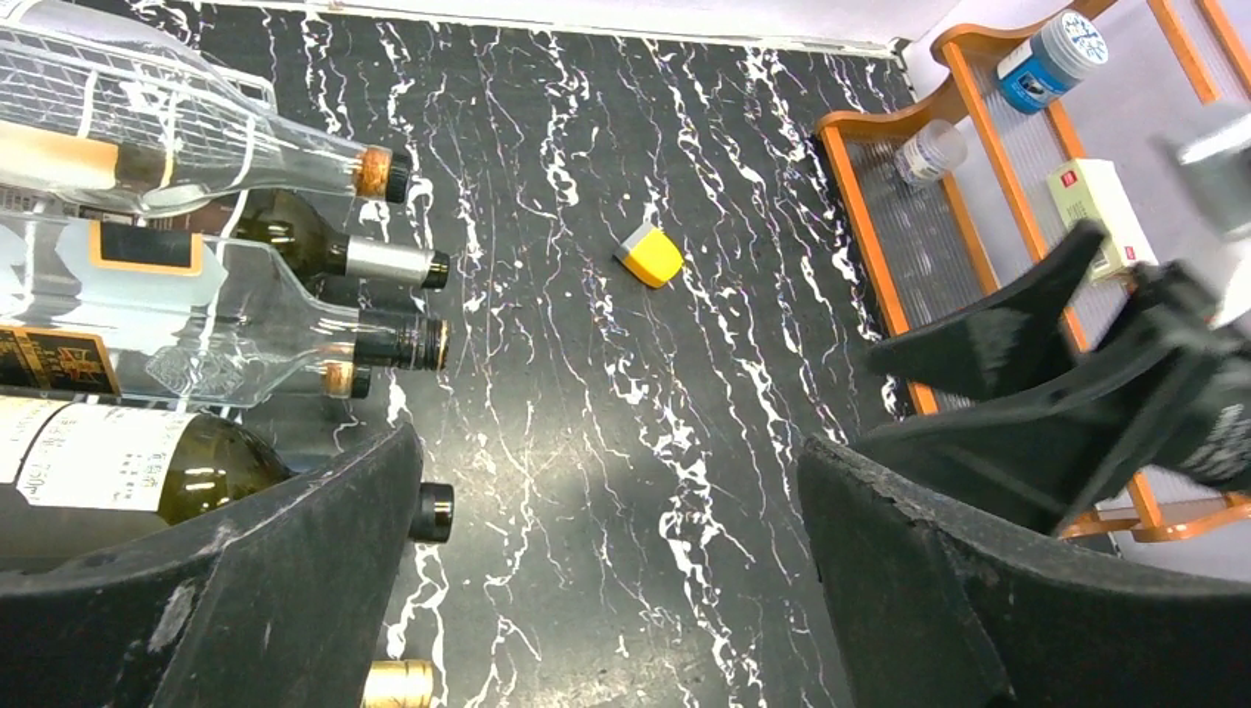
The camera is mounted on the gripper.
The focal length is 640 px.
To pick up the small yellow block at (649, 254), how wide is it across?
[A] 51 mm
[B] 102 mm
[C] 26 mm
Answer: [A]
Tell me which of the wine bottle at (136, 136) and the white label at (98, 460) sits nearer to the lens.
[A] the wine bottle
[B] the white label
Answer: [B]
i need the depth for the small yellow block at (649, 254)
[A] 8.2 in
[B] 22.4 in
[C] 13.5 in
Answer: [B]
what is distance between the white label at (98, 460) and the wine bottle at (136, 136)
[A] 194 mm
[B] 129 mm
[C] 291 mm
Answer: [A]
